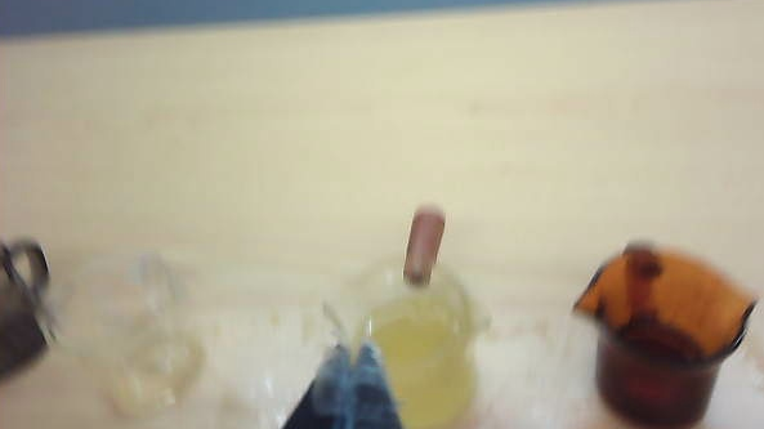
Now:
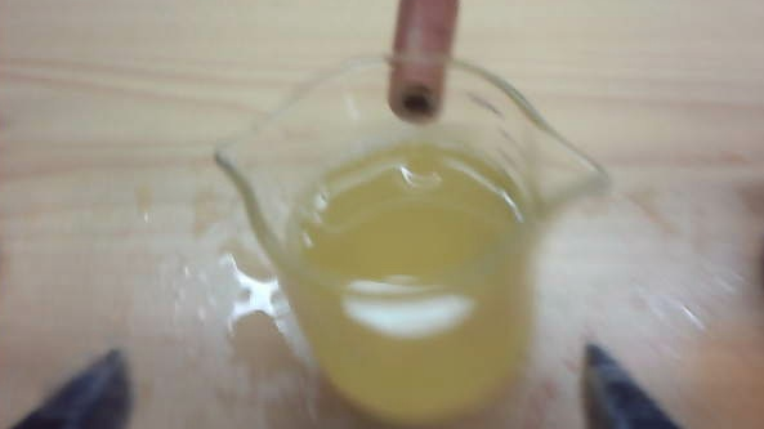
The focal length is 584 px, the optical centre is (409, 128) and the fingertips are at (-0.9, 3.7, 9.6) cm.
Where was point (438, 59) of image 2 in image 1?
[428, 261]
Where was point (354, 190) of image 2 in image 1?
[388, 322]
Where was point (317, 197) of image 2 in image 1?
[369, 325]
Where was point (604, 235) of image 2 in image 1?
[517, 347]
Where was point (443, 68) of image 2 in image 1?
[428, 265]
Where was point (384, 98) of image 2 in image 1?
[403, 271]
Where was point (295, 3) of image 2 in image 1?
[354, 201]
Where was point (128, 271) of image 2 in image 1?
[270, 362]
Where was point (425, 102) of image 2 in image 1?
[422, 278]
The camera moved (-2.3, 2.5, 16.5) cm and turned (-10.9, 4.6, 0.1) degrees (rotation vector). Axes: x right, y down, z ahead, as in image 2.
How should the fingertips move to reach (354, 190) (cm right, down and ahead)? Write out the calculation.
Same point in image 1: (388, 322)
Lens distortion: small, but the parallax is too slight for a reliable depth
Depth by eye ≈ 17.6 cm
Right of the camera = (x - centre x) · depth / focal length = (354 - 409) · 17.6 / 584 = -1.7 cm
Down from the camera = (y - centre y) · depth / focal length = (190 - 128) · 17.6 / 584 = 1.9 cm
From the fingertips = (right, down, depth) - fingertips = (-1.7, 1.9, 17.6) - (-0.9, 3.7, 9.6) = (-0.8, -1.8, 8.0) cm
Between the fingers? no
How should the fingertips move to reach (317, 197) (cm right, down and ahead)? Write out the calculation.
Same point in image 1: (369, 325)
Lens distortion: small, but the parallax is too slight for a reliable depth
Depth by eye ≈ 17.5 cm
Right of the camera = (x - centre x) · depth / focal length = (317 - 409) · 17.5 / 584 = -2.8 cm
Down from the camera = (y - centre y) · depth / focal length = (197 - 128) · 17.5 / 584 = 2.1 cm
From the fingertips = (right, down, depth) - fingertips = (-2.8, 2.1, 17.5) - (-0.9, 3.7, 9.6) = (-1.9, -1.6, 7.9) cm
Between the fingers? no
